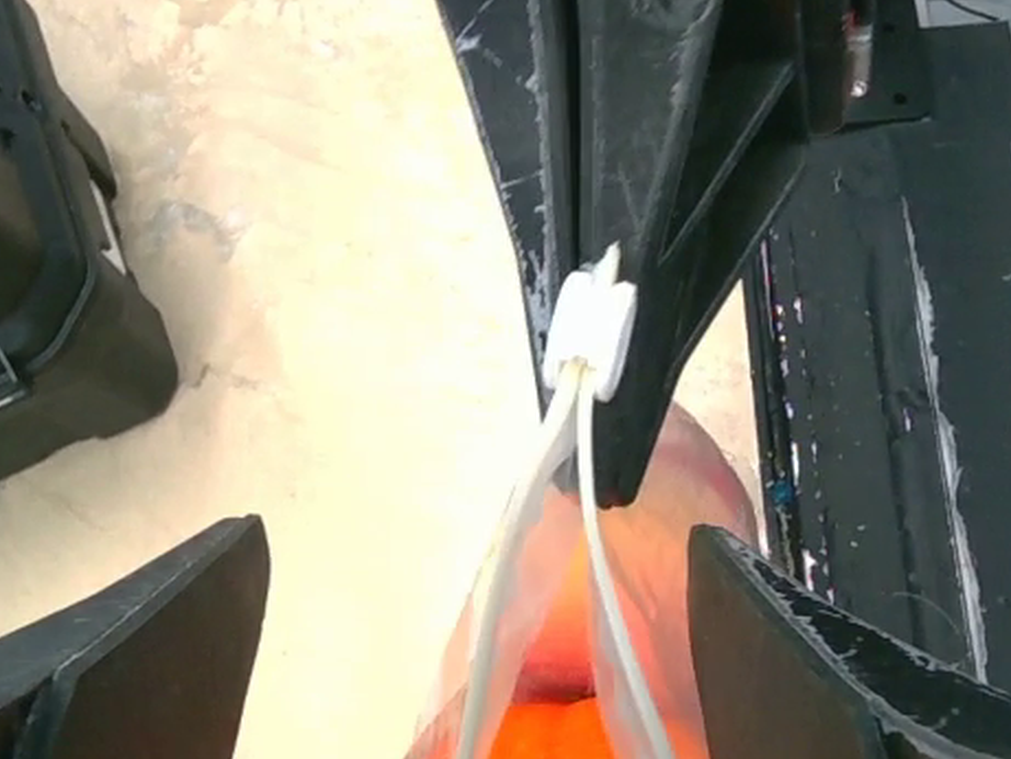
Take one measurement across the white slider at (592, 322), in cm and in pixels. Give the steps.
True size ~ 1.2 cm
Edges: (553, 314), (630, 330)
Apparent size = sqrt((630 - 553)**2 + (330 - 314)**2) = 79 px
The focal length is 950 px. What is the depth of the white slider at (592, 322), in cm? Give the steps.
Distance = focal length * true size / apparent size = 950 * 1.2 / 79 = 14.4 cm
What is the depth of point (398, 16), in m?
0.50
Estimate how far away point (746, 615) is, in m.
0.11
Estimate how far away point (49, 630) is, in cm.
9.7
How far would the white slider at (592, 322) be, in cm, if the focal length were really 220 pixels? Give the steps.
Distance = focal length * true size / apparent size = 220 * 1.2 / 79 = 3.3 cm
